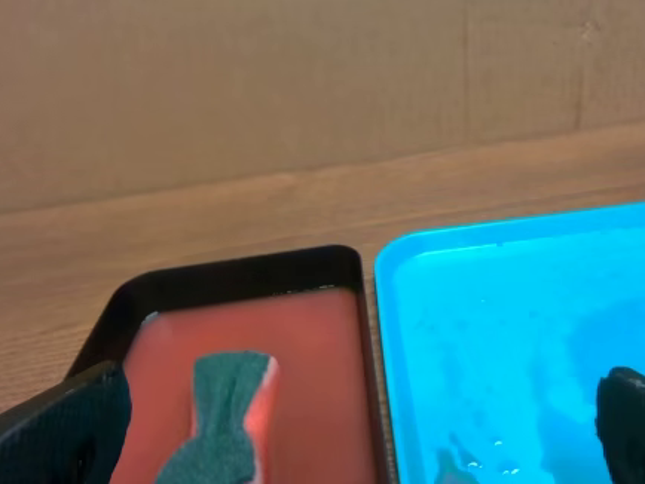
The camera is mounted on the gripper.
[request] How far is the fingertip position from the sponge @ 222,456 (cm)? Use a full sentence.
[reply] Distance from the claw tips to the sponge @ 222,456 is estimated at 18.6 cm.
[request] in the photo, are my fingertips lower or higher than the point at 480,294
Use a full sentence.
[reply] The fingertips are lower in the photo.
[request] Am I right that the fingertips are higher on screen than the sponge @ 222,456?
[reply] Yes.
